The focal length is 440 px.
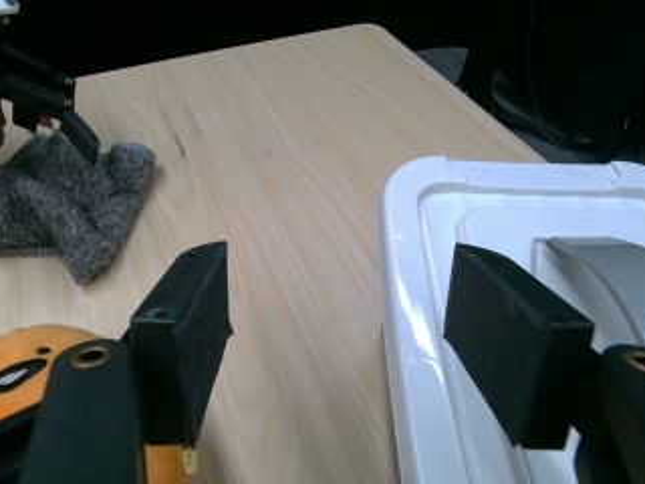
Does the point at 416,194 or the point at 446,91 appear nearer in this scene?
the point at 416,194

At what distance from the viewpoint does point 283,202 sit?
0.400 m

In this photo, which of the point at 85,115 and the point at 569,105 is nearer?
the point at 85,115

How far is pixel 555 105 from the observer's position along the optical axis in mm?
1580

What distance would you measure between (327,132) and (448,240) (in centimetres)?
29.3

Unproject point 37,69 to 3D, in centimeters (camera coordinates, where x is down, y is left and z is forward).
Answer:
(-13.2, 21.8, 32.1)

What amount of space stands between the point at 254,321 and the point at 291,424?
0.257 feet

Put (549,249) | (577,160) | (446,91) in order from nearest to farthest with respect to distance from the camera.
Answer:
(549,249) < (446,91) < (577,160)

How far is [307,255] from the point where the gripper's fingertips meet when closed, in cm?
25.0

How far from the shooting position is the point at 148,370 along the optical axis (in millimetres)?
68

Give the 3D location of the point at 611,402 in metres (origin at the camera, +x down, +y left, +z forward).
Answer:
(0.022, -0.040, 0.063)

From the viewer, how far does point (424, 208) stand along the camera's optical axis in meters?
0.221

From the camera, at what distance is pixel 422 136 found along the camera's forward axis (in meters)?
0.479

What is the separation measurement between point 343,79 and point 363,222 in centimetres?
24.2

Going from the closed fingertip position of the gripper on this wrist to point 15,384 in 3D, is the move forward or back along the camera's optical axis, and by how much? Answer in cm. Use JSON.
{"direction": "forward", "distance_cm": 6.4}

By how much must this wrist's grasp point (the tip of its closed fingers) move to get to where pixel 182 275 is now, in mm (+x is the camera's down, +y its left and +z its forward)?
(0, 29, -29)

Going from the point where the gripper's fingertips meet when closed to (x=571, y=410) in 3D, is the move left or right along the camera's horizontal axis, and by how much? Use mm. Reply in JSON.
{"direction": "right", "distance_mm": 39}

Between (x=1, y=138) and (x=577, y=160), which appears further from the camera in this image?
(x=577, y=160)

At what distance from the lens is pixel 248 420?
274 millimetres

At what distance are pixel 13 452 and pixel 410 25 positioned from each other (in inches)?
67.23

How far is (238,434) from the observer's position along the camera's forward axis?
26.8 centimetres

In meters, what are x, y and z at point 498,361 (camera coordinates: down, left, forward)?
(0.022, -0.033, 0.083)

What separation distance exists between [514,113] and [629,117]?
1.155 ft

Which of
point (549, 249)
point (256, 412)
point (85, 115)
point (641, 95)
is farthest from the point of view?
point (641, 95)

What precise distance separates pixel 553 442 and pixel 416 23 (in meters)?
1.700

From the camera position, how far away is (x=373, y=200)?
408 millimetres

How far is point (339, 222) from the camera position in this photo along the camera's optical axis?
0.388 meters
